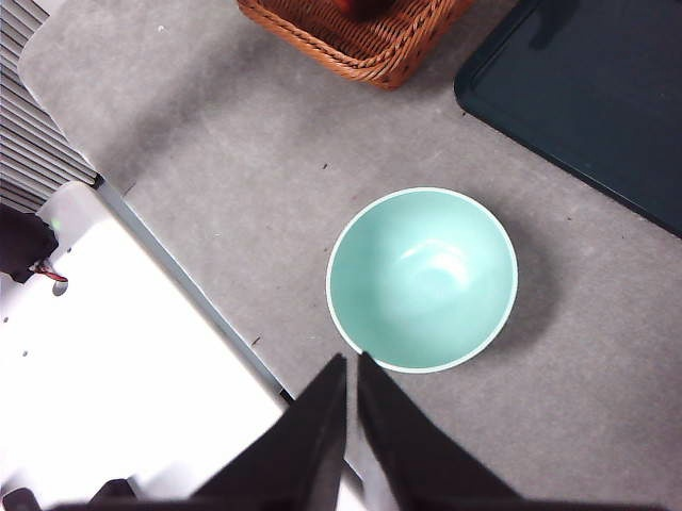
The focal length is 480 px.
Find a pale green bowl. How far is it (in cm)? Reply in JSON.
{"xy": [422, 274], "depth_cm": 35.3}
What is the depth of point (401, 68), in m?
0.39
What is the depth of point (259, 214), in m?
0.42
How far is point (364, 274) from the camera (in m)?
0.34
